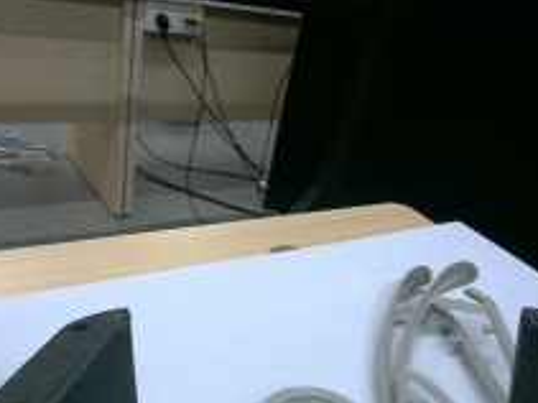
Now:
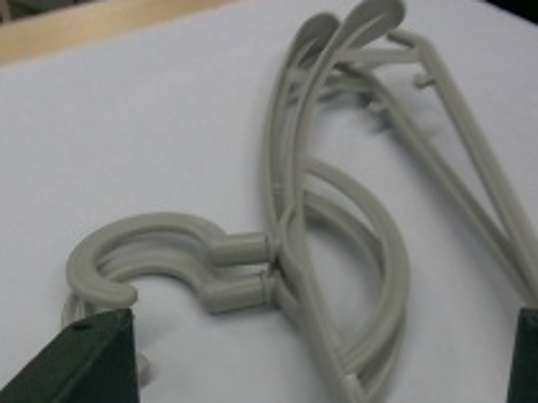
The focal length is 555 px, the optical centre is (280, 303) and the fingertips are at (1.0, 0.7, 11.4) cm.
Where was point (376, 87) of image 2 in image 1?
[453, 324]
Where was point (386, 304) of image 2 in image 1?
out of view
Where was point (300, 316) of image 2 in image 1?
out of view
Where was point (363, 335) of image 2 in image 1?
out of view
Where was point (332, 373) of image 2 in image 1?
out of view
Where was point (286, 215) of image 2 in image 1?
out of view
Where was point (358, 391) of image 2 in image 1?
out of view
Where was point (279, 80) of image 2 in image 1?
[390, 306]
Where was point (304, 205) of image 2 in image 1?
[408, 399]
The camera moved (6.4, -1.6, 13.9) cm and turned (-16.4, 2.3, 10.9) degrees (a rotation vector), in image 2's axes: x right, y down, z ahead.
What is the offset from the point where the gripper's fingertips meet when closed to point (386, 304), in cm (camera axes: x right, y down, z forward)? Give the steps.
Same point in image 1: out of view, so can't triangulate
Estimated depth ~ 22.6 cm
Right of the camera = (x - centre x) * depth / focal length = (386 - 280) * 22.6 / 555 = 4.3 cm
Down from the camera = (y - centre y) * depth / focal length = (304 - 303) * 22.6 / 555 = 0.0 cm
From the fingertips = (right, down, depth) - fingertips = (4.3, 0.0, 22.6) - (1.0, 0.7, 11.4) = (3.3, -0.7, 11.2) cm
Between the fingers? no
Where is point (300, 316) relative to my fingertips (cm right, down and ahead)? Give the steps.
Same point in image 1: out of view, so can't triangulate
Estimated depth ~ 21.9 cm
Right of the camera = (x - centre x) * depth / focal length = (300 - 280) * 21.9 / 555 = 0.8 cm
Down from the camera = (y - centre y) * depth / focal length = (316 - 303) * 21.9 / 555 = 0.5 cm
From the fingertips = (right, down, depth) - fingertips = (0.8, 0.5, 21.9) - (1.0, 0.7, 11.4) = (-0.2, -0.2, 10.5) cm
Between the fingers? no
